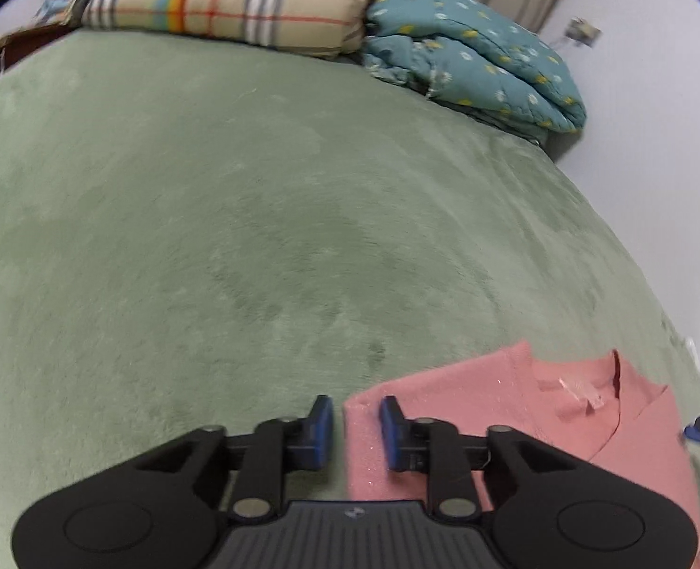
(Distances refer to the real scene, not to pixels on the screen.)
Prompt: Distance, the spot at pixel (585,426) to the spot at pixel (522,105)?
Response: 86 centimetres

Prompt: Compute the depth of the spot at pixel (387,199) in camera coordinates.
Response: 29 centimetres

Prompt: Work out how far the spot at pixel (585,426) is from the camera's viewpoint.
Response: 19 centimetres

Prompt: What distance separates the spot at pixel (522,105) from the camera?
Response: 76 centimetres

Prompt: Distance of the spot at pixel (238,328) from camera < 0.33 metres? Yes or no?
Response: yes

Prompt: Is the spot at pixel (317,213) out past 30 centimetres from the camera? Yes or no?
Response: no

